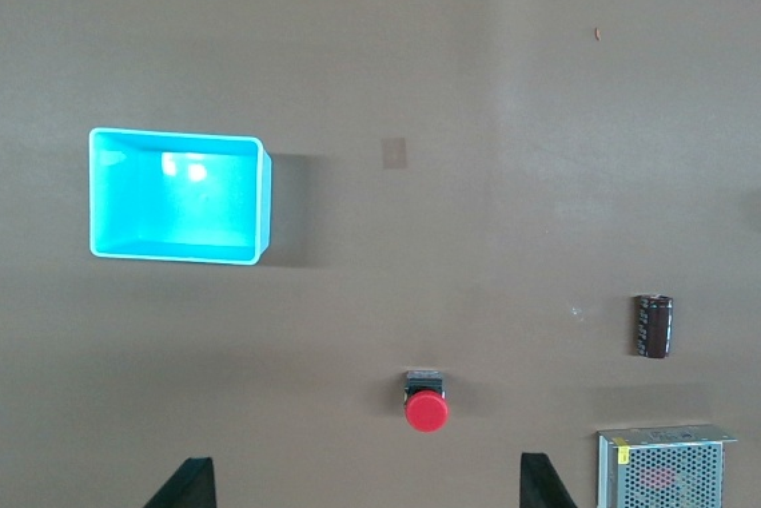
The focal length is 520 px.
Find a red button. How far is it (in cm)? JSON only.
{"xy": [427, 412], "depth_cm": 47.1}
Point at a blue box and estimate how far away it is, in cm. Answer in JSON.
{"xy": [175, 195], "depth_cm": 51.1}
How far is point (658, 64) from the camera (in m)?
0.514
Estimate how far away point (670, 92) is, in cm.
51.8
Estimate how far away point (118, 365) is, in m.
0.527
